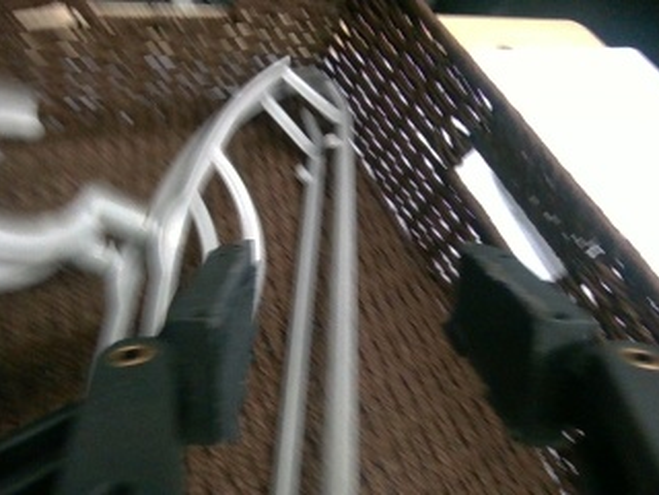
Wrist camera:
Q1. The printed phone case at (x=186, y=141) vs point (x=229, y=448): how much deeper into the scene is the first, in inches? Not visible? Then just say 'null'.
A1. null

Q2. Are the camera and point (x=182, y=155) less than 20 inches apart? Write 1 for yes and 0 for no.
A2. 1

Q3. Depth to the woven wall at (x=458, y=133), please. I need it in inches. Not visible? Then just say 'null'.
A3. 9.9 inches.

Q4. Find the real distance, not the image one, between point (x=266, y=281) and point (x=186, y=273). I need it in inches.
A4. 1.8 inches.

